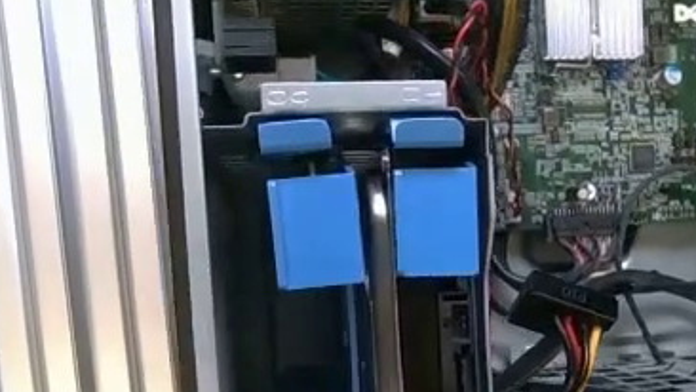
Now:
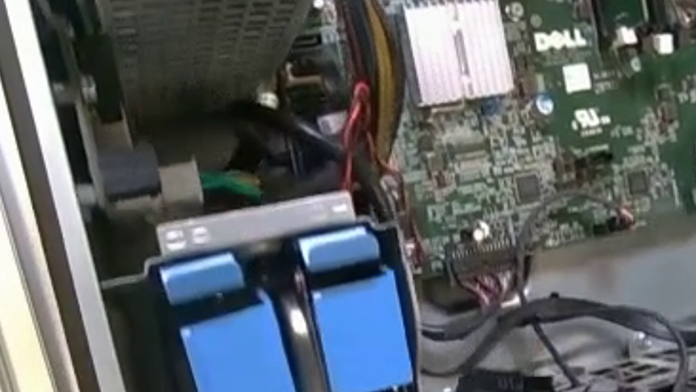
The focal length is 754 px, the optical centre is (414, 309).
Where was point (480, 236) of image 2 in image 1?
[585, 197]
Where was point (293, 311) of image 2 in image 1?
[376, 194]
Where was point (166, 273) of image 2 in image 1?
[262, 125]
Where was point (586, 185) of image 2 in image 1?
out of view
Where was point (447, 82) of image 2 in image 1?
[576, 39]
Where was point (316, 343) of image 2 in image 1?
[391, 225]
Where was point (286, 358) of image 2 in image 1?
[360, 232]
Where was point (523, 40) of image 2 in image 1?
[662, 10]
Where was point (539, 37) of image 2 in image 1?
[678, 8]
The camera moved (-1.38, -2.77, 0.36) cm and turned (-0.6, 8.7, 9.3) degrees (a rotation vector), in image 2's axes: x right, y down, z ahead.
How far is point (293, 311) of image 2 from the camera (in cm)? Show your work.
Same point in image 1: (376, 194)
Lens distortion: small
Without the rotation = (376, 194) rotated by (0.6, -8.7, -9.3) degrees = (240, 201)
Shift in y = 201 - 311 = -110 px
Pixels from centre = 201 - 309 = -108 px
Depth = (focal length * move down - pixels from centre * move ahead) / shift = (754 * (-2.77) - (-108) * 0.36) / (-110) = (-2088.58 - (-38.88)) / (-110) = -2049.7 / (-110) = 18.6 cm
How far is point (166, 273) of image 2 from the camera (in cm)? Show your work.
Same point in image 1: (262, 125)
Lens distortion: small
Without the rotation = (262, 125) rotated by (0.6, -8.7, -9.3) degrees = (108, 146)
Shift in y = 146 - 273 = -127 px
Pixels from centre = 146 - 309 = -163 px
Depth = (focal length * move down - pixels from centre * move ahead) / shift = (754 * (-2.77) - (-163) * 0.36) / (-127) = (-2088.58 - (-58.68)) / (-127) = -2029.9 / (-127) = 16.0 cm
